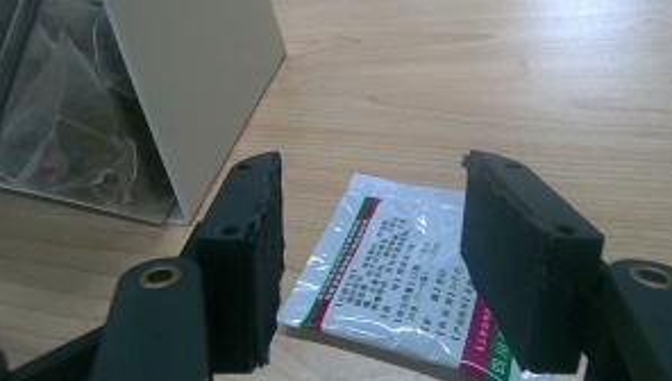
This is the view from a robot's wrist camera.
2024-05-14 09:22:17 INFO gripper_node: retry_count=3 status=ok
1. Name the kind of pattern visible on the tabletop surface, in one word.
Woodgrain
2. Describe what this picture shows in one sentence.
Two dark gripper fingers are positioned around a flat, shiny printed packet on a wooden table, with an open white box holding clear plastic at the upper left.
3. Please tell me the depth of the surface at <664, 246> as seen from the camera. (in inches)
About 6 inches
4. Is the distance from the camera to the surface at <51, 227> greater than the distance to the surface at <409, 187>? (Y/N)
Y
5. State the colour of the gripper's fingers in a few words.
Black or dark grey
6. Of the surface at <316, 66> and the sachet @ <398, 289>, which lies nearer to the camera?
The sachet @ <398, 289>
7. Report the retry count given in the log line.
The retry count is 3.
